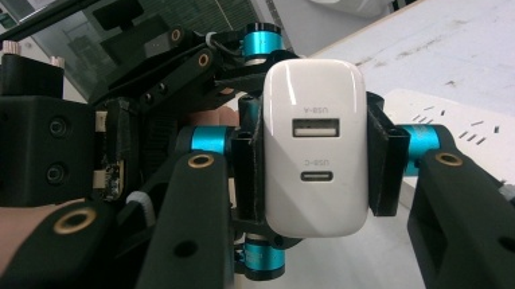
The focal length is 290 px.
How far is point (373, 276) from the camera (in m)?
0.178
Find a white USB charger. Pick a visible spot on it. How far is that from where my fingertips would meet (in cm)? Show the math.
Where the fingertips would meet: at (307, 152), depth ≈ 11.2 cm
White USB charger: at (313, 164), depth ≈ 9.6 cm
Forward = object depth − fingertip depth = 9.6 − 11.2 = -1.6 cm
Right of the fingertips ≈ 0.1 cm
Down from the fingertips ≈ 0.3 cm
Total distance = √(forward² + right² + down²) = √((-1.6)² + 0.1² + 0.3²) = 1.6 cm
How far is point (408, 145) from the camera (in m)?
0.084
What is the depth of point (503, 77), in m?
0.278
